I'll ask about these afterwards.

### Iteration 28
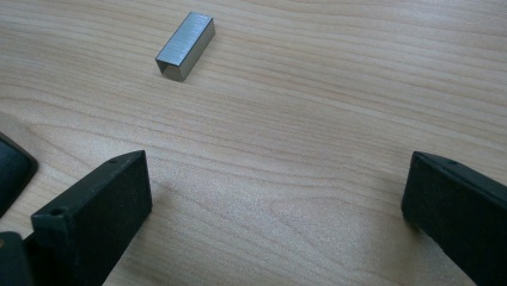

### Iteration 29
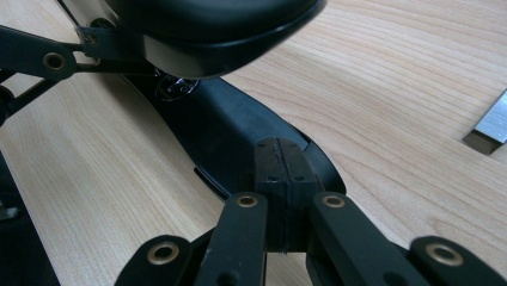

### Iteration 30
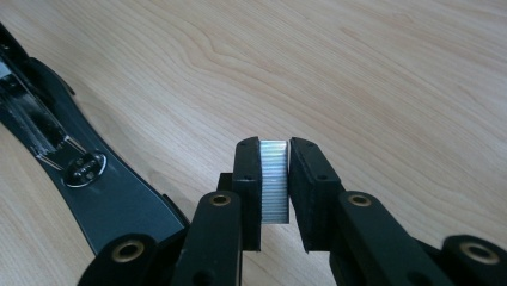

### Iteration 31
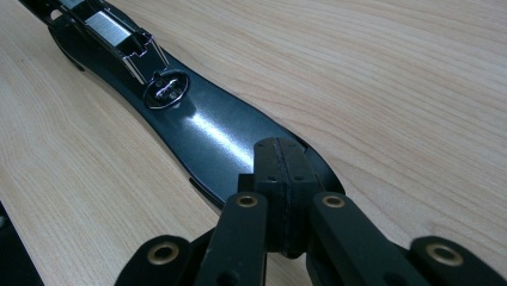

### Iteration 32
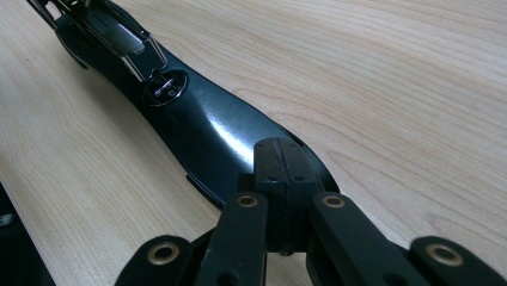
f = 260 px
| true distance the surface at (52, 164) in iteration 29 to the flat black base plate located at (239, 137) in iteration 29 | 12.1 centimetres |
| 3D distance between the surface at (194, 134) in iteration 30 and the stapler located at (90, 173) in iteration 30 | 7.4 centimetres |
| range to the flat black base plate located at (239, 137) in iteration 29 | 12.9 centimetres |
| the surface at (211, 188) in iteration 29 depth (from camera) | 12.8 centimetres |
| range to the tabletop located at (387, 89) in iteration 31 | 14.4 centimetres |
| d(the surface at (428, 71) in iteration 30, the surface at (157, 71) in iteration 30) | 24.3 centimetres |
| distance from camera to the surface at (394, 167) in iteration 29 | 12.2 centimetres |
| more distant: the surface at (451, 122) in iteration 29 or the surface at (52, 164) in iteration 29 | The surface at (52, 164) in iteration 29 |
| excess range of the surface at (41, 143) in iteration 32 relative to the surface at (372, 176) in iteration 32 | 4.5 centimetres |
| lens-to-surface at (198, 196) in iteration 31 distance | 13.1 centimetres |
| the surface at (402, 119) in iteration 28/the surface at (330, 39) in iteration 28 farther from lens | The surface at (330, 39) in iteration 28 |
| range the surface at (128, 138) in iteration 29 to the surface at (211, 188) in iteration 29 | 6.9 centimetres |
